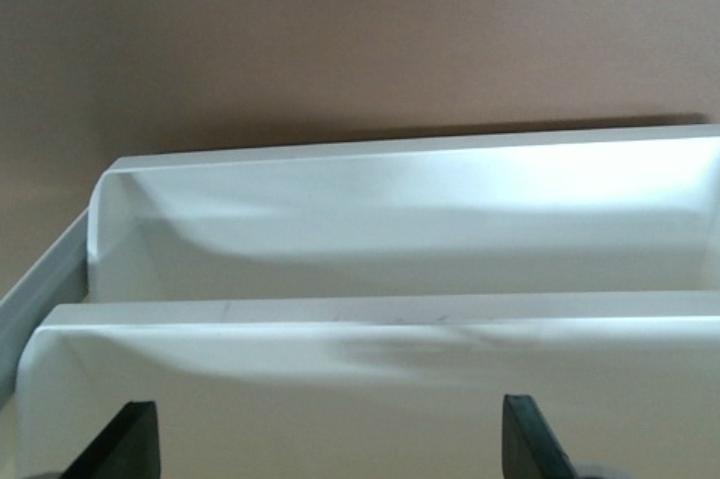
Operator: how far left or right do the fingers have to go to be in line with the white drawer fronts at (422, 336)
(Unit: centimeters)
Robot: From here, 2.7 cm right.
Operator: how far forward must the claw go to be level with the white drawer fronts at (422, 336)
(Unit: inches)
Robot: The white drawer fronts at (422, 336) is 0.6 in ahead.
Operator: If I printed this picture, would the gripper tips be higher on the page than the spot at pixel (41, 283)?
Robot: No.
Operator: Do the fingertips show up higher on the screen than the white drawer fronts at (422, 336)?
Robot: No.
